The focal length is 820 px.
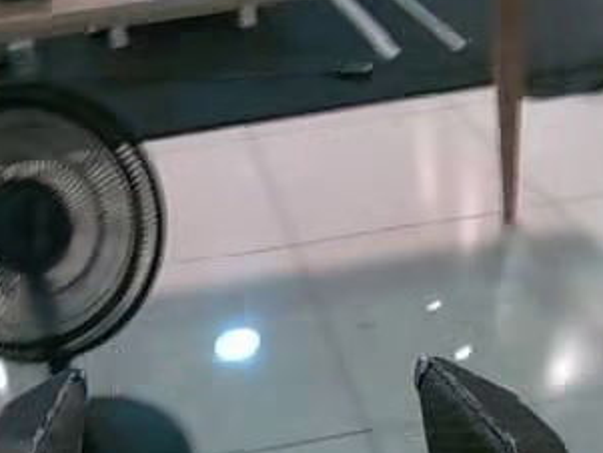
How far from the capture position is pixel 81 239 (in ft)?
2.92

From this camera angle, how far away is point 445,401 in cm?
9.6

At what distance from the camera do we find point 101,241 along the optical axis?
90.0 centimetres

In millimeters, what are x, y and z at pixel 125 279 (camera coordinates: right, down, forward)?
(-200, 59, 903)

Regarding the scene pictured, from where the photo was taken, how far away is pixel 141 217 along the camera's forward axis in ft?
2.98

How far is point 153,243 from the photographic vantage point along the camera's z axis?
915 mm

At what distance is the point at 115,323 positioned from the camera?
0.90m

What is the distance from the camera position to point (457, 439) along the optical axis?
9.4 centimetres

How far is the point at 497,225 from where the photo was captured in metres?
1.61

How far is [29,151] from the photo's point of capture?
2.830 ft
